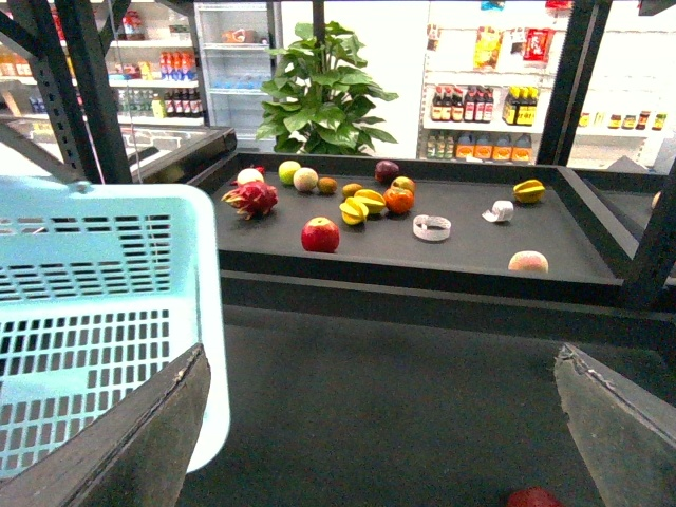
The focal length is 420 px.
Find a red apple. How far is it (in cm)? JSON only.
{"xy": [319, 233], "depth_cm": 100.2}
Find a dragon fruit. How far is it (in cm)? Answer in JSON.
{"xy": [249, 198], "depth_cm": 115.0}
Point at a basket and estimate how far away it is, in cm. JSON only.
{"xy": [95, 318], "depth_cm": 52.1}
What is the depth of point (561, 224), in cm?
111.8
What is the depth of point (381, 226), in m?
1.145
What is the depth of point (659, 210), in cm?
67.3
